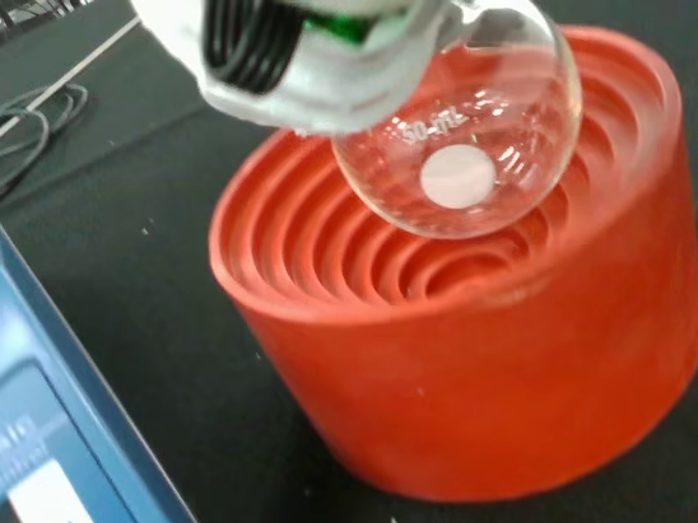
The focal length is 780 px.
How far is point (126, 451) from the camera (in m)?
0.12
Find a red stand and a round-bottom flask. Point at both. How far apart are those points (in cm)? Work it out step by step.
Red stand: at (478, 330), depth ~ 12.1 cm
Round-bottom flask: at (456, 127), depth ~ 14.6 cm
Gap in the image plane ~ 3.7 cm
Depth gap = 14.6 - 12.1 = 2.5 cm
Total distance = sqrt(gap in the image plane**2 + depth gap**2) = sqrt(3.7**2 + 2.5**2) = 4.5 cm
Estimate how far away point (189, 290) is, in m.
0.24
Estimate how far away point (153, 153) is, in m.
0.33
